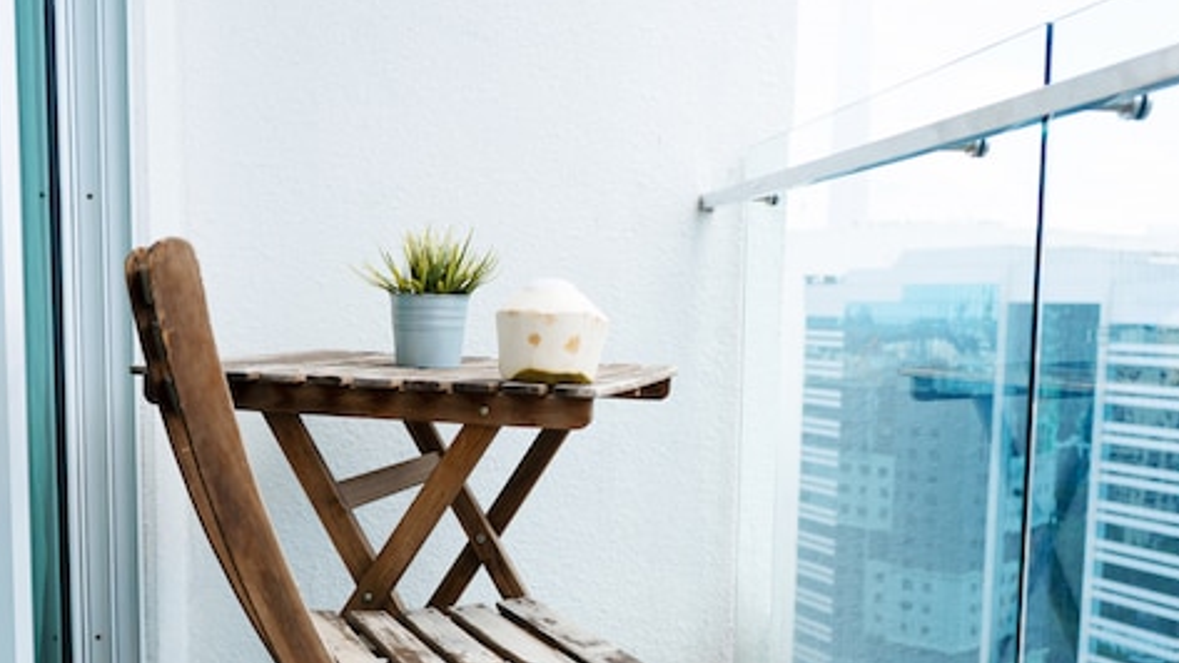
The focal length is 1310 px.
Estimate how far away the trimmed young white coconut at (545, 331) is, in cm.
179.4
